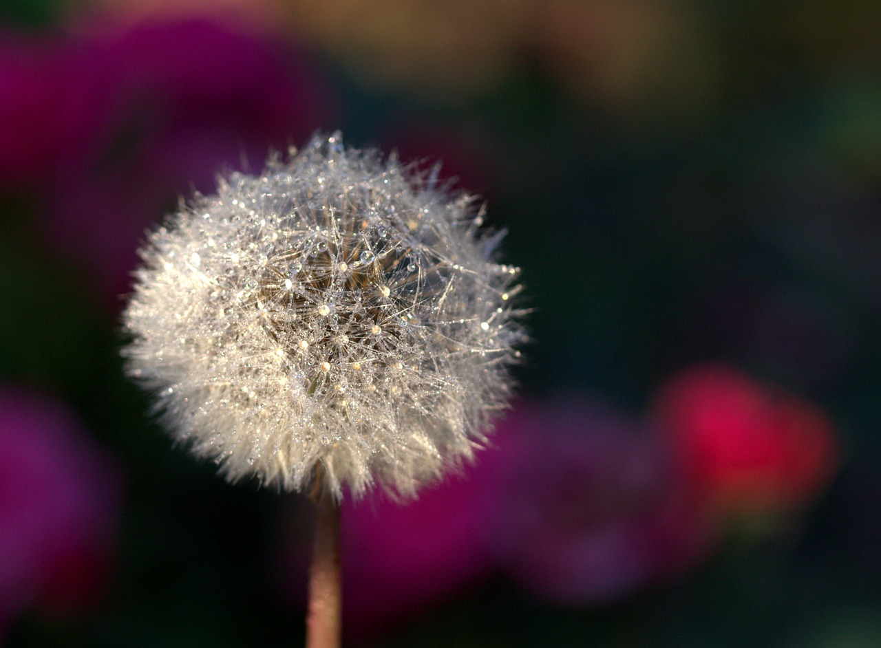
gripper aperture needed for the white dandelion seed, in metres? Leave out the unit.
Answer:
0.047
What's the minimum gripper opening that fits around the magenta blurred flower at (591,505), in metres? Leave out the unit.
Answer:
0.044
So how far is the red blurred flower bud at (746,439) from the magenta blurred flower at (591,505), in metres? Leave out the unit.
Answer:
0.034
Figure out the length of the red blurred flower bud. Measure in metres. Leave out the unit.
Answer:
0.038
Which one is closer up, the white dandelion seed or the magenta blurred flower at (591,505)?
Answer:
white dandelion seed
